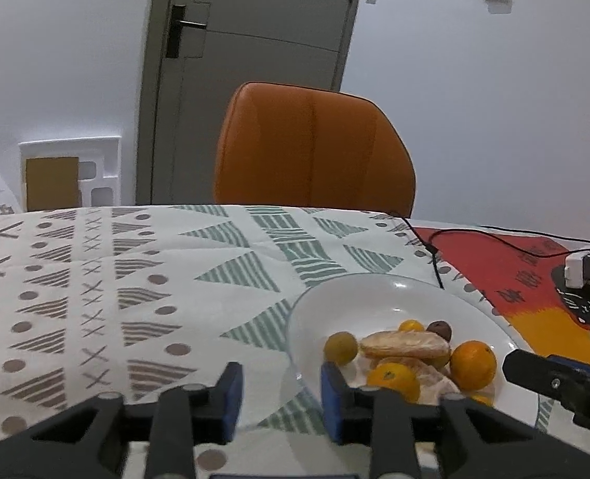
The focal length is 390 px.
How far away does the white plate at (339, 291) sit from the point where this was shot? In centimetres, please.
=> About 32.1 centimetres.
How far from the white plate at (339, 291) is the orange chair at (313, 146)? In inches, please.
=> About 21.9 inches.
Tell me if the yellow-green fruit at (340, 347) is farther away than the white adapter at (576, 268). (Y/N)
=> N.
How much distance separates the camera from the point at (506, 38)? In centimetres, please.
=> About 85.7 centimetres.
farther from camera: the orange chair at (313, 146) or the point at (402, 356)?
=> The orange chair at (313, 146).
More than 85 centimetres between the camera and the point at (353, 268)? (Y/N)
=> N.
